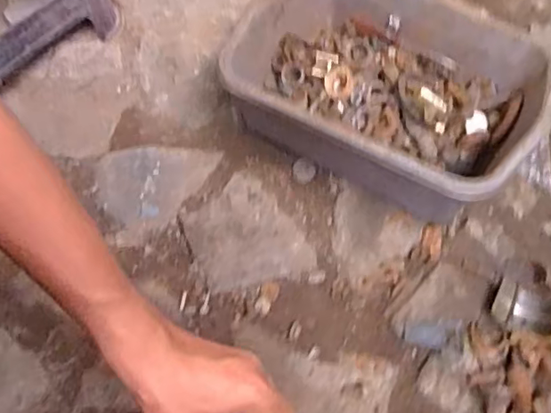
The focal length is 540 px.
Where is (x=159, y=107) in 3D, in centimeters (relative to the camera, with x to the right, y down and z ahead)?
(-14.7, -12.7, 69.3)

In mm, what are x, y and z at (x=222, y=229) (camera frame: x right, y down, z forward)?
(-59, 25, 613)

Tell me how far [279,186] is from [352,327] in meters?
0.188

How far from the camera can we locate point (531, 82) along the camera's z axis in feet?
1.957

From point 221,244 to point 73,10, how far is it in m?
0.348

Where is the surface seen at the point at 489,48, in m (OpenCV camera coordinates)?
(0.264, -0.195, 0.643)

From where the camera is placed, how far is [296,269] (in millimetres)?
603

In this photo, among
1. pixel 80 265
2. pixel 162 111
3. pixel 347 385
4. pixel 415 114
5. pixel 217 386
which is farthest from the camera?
pixel 162 111

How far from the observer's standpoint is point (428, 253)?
23.97 inches

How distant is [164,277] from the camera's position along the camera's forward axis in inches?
23.88

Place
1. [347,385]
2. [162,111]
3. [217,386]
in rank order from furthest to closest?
[162,111] → [347,385] → [217,386]

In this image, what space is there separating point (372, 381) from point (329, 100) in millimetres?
311

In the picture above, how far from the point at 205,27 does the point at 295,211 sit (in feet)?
0.975

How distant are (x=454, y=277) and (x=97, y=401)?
0.385 meters

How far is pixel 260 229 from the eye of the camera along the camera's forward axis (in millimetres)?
616

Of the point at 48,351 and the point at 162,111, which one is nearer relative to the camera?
the point at 48,351

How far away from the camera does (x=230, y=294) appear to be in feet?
1.936

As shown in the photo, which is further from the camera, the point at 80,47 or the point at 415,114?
the point at 80,47

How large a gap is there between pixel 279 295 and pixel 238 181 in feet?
0.464

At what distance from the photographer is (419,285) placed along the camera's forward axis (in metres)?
0.592

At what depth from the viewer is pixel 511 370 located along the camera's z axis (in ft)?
1.762

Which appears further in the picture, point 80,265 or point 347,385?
point 347,385

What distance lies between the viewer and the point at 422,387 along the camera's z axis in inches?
21.50
